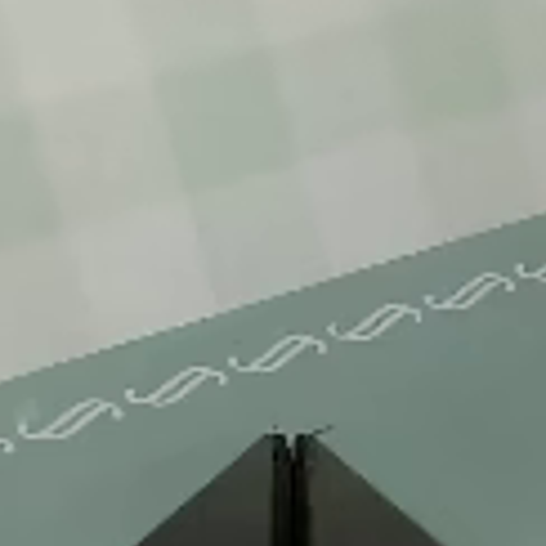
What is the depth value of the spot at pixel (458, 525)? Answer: It's about 37.0 cm away.
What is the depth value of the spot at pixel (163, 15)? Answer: It's about 33.9 cm away.
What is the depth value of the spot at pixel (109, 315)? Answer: It's about 34.0 cm away.
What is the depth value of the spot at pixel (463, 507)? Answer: It's about 37.0 cm away.
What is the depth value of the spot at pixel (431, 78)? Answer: It's about 35.9 cm away.
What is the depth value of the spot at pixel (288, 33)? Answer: It's about 34.8 cm away.
